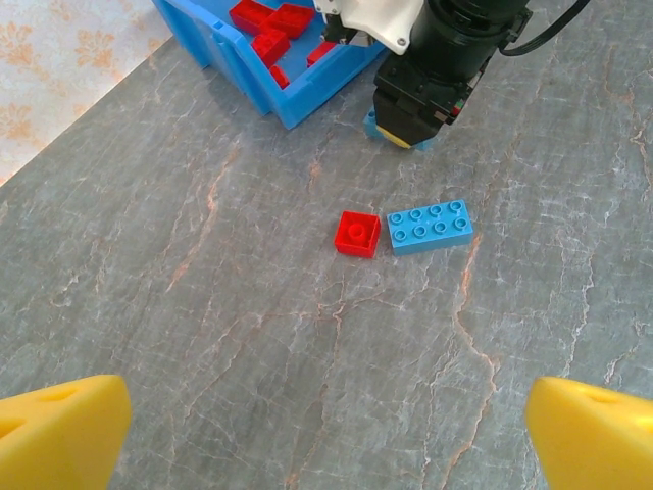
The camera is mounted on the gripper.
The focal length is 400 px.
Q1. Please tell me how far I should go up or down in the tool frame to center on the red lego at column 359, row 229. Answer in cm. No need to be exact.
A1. 6 centimetres down

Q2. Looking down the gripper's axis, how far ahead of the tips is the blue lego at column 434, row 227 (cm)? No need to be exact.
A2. 23 centimetres

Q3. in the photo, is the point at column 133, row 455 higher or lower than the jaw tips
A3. lower

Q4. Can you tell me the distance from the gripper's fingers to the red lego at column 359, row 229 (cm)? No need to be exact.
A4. 25 centimetres

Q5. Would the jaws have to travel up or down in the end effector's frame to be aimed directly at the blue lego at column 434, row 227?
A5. down

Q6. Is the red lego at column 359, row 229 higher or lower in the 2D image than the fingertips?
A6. higher

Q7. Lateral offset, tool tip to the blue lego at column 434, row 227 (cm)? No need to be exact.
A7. 8 centimetres right

